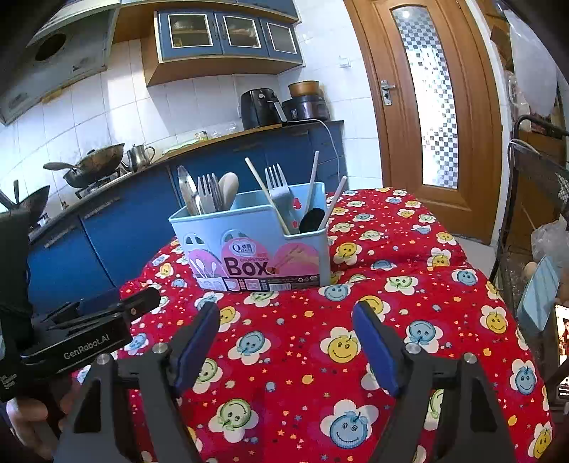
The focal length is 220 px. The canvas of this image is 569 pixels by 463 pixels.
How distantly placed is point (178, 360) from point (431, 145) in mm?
1530

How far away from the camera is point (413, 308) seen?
18.3cm

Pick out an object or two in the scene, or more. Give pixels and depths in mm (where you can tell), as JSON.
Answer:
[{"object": "wire rack", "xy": [539, 182]}, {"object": "wooden spoon", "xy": [227, 190], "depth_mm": 233}]

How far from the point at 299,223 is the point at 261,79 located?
170.4cm

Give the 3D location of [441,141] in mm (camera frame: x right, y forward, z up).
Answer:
(967, 977, 656)

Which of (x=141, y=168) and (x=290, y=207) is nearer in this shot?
(x=290, y=207)

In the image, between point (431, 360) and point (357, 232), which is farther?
point (357, 232)

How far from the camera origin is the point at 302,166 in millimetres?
1199

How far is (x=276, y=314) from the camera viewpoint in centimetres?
22.4

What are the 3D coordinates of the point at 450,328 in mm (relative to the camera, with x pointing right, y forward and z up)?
(151, 148, -75)

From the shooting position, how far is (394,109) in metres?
1.068

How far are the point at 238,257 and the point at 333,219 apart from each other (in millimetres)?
210

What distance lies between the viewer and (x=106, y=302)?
0.168 meters

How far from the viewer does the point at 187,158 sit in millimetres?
721

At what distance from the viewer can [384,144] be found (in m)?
1.252

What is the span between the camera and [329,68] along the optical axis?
1.164m

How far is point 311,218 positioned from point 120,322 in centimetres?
21.9

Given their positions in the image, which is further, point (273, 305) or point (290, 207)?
point (290, 207)
